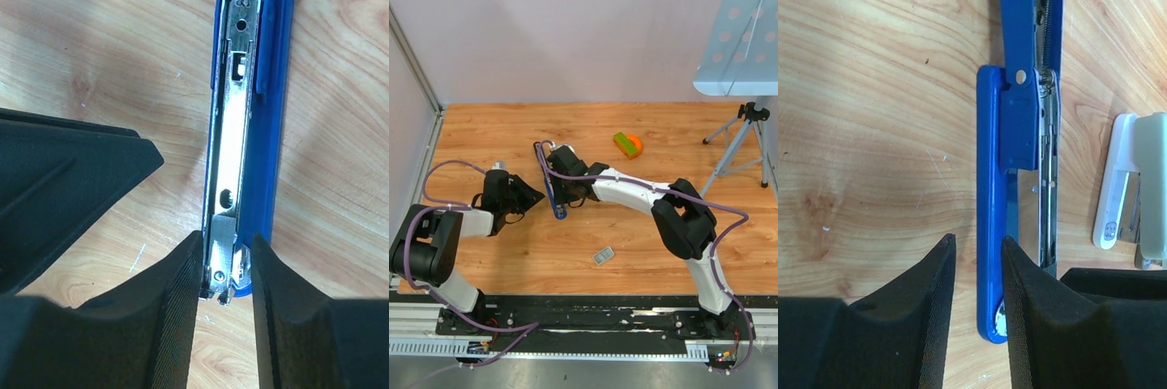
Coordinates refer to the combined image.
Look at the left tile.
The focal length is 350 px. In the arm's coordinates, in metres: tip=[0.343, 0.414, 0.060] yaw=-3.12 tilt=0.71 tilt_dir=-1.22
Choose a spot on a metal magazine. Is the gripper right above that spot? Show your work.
Metal magazine: at (228, 178)
Where the gripper would land: (225, 238)
Gap right in the picture ≈ 0.001 m
Gap up in the picture ≈ 0.026 m
Picture right, in the arm's axes = (cos(yaw), sin(yaw)) = (cos(-3.12), sin(-3.12)) = (-1.000, -0.022)
Picture up, in the arm's axes = (-sin(yaw), cos(yaw)) = (0.022, -1.000)
Move = gap right × picture right + gap up × picture up = 0.001 × (-1.000, -0.022) + 0.026 × (0.022, -1.000) = (0.000, -0.026) m
Target = tip + move = (0.343, 0.414) + (0.000, -0.026) = (0.343, 0.388) m
Length of the move = √(0.000² + (-0.026)²) = 0.026 m
Lined up (within 0.02 m)? 0.026 ≥ 0.02, so no
